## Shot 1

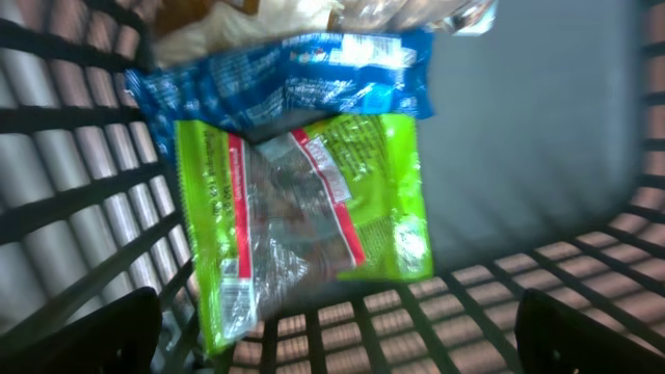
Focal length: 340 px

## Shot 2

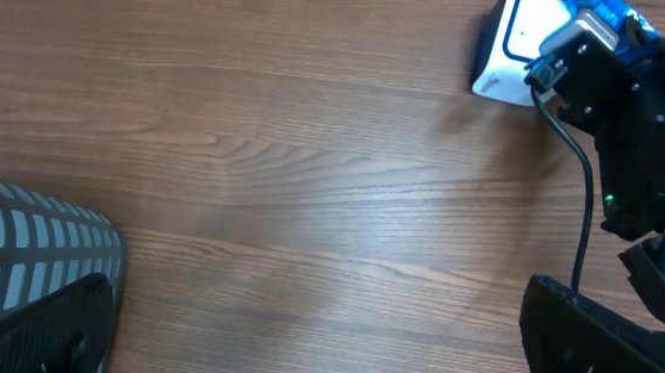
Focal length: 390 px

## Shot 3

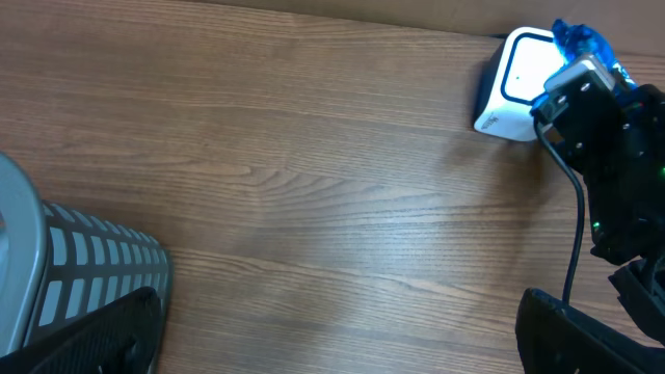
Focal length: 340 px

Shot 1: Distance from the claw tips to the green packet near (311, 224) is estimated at 12.5 centimeters.
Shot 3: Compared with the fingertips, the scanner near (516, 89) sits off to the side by 22.9 centimeters to the right.
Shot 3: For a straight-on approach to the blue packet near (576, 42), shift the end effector 23.0 centimeters to the right and 5.7 centimeters up.
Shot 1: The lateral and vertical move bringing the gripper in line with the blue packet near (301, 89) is 1.9 centimeters to the left and 3.4 centimeters up.
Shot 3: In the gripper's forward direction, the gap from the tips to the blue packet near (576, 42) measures 27.6 centimeters.
